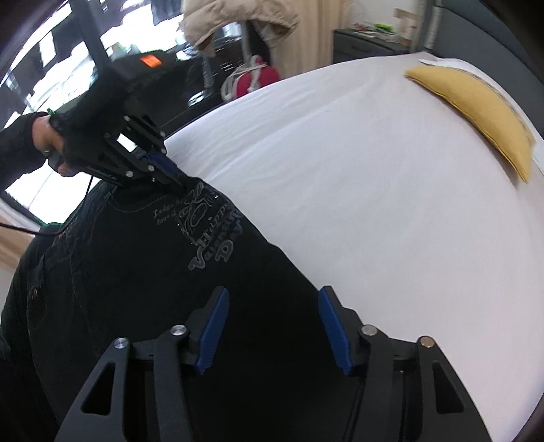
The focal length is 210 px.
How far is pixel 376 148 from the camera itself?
0.246m

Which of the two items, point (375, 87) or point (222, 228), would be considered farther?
point (375, 87)

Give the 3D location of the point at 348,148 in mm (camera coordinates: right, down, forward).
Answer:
(102, -117, 248)

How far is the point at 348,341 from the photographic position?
7.3cm

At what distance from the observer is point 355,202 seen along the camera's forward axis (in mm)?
212

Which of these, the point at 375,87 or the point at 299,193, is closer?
the point at 299,193

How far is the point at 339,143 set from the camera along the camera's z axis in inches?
9.89

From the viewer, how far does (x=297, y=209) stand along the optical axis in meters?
0.213

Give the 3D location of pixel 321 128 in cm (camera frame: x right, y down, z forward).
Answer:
(7.1, -15.6, 26.7)

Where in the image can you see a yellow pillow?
(475,112)

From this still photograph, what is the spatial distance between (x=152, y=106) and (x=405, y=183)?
145.7 cm

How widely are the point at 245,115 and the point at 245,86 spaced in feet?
2.737

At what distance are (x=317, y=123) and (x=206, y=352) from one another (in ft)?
1.007

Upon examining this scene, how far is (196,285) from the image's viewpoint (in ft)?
0.542

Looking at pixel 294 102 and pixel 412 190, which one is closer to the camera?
pixel 412 190

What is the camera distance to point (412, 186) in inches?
8.57

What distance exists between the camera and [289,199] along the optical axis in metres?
0.219

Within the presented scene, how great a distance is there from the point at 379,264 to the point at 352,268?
29 mm
